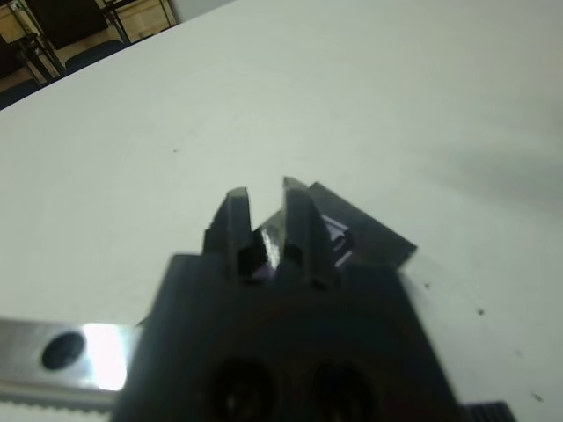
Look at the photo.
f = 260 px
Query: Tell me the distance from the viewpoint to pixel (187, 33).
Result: Maybe 347 millimeters.
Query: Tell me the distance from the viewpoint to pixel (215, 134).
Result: Maybe 194 millimeters.
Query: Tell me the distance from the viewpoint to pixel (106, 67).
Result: Maybe 330 millimeters.
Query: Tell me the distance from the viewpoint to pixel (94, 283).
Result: Maybe 135 millimeters.
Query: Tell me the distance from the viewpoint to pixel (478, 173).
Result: Maybe 128 millimeters.
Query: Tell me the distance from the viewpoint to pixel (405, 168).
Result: Maybe 139 millimeters.
